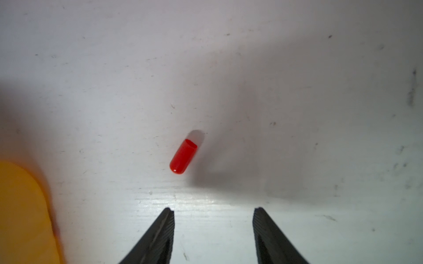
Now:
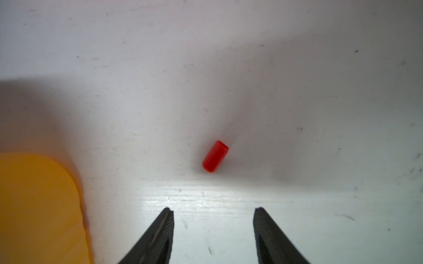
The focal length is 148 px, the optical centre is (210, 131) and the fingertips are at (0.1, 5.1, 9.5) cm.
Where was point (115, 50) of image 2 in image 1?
[75, 46]
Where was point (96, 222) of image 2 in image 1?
[67, 229]
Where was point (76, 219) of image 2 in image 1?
[44, 226]
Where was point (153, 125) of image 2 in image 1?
[118, 125]
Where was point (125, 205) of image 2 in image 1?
[95, 211]
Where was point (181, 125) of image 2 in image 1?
[147, 124]
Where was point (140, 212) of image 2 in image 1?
[111, 217]
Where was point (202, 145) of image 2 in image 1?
[171, 145]
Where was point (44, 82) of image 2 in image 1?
[4, 82]
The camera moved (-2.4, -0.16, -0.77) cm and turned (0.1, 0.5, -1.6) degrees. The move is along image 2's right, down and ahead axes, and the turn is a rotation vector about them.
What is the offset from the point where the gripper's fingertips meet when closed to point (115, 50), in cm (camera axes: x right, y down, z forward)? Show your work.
Match in image 1: (75, 46)
Lens distortion: small
With the camera's turn undone = (75, 46) rotated by (-0.1, -0.5, 1.6) degrees = (75, 42)
Shift in x = 75 - 115 = -40 px
Pixels from centre = 75 - 210 = -135 px
Depth = (focal length * move right - pixels from centre * move ahead) / shift = (148 * (-2.4) - (-135) * (-0.77)) / (-40) = (-355.2 - 103.95) / (-40) = -459.15 / (-40) = 11.5 cm
Right of the camera: about -7.4 cm
Down from the camera: about -5.8 cm
From the fingertips = (right, down, depth) - fingertips = (-7.4, -5.8, 11.5) - (0.1, 5.1, 9.5) = (-7.5, -10.9, 2.0) cm
Would the fingertips close on that exact spot? no
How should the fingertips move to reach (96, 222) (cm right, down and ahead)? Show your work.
Match in image 1: (67, 229)
Lens distortion: small
With the camera's turn undone = (67, 229) rotated by (-0.1, -0.5, 1.6) degrees = (62, 226)
Shift in x = 62 - 96 = -34 px
Pixels from centre = 62 - 210 = -148 px
Depth = (focal length * move right - pixels from centre * move ahead) / shift = (148 * (-2.4) - (-148) * (-0.77)) / (-34) = (-355.2 - 113.96) / (-34) = -469.16 / (-34) = 13.8 cm
Right of the camera: about -10.7 cm
Down from the camera: about 8.0 cm
From the fingertips = (right, down, depth) - fingertips = (-10.7, 8.0, 13.8) - (0.1, 5.1, 9.5) = (-10.8, 2.9, 4.3) cm
Would the fingertips close on that exact spot? no
